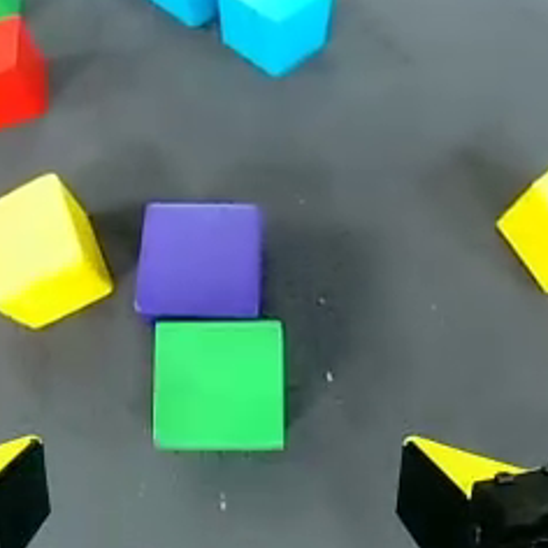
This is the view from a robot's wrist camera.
Which side of the yellow cube located at <42, 268>, left or right as the camera sees it, would you poke so that it slides farther from the blue cube located at <275, 1>?
right
Which would survive longer if the image were gradually cropped from the left: the yellow cube located at <42, 268> or the purple cube located at <203, 249>?
the purple cube
